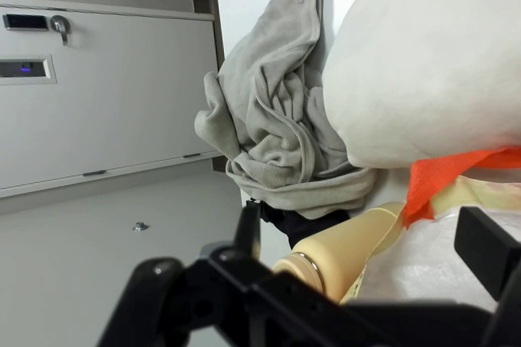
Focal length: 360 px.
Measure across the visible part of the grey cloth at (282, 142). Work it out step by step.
Real size ~ 33.3 cm
Edge pixels: (247, 34), (307, 218)
Size in the image = sqrt((307 - 247)**2 + (218 - 34)**2) = 194 px
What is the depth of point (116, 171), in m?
2.37
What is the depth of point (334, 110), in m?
0.42
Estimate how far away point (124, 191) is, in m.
2.37
